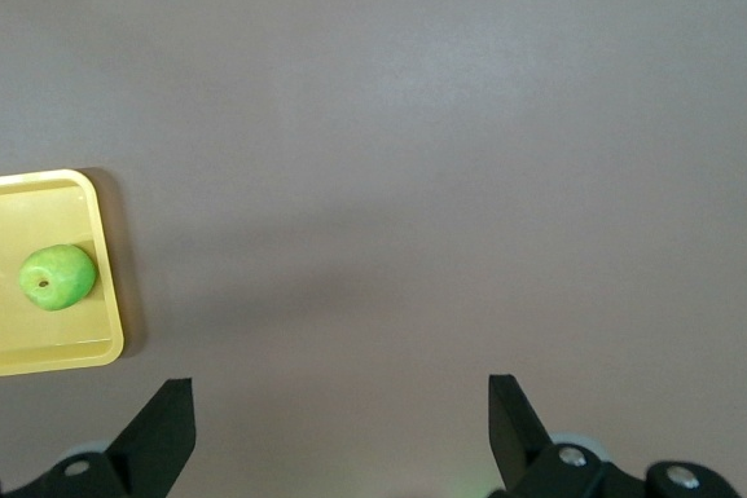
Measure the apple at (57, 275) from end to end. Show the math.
True size ≈ 7.6 cm
Edges: (40, 250), (74, 301)
Size in pixels = √((74 - 40)² + (301 - 250)²) = 61 px
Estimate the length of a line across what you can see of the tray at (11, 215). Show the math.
True size ≈ 26.2 cm
Edges: (20, 175), (41, 371)
Size in pixels = √((41 - 20)² + (371 - 175)²) = 197 px
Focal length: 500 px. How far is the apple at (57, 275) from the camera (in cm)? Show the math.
Distance = focal length × true size / size in pixels = 500 × 7.6 / 61 = 62.3 cm
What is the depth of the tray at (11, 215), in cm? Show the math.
Distance = focal length × true size / size in pixels = 500 × 26.2 / 197 = 66.5 cm
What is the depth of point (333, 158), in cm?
64.5
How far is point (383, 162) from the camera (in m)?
0.645
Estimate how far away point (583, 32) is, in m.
0.617
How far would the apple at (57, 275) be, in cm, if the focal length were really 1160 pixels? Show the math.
Distance = focal length × true size / size in pixels = 1160 × 7.6 / 61 = 144.5 cm
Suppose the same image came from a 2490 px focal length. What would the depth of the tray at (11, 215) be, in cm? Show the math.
Distance = focal length × true size / size in pixels = 2490 × 26.2 / 197 = 331.2 cm
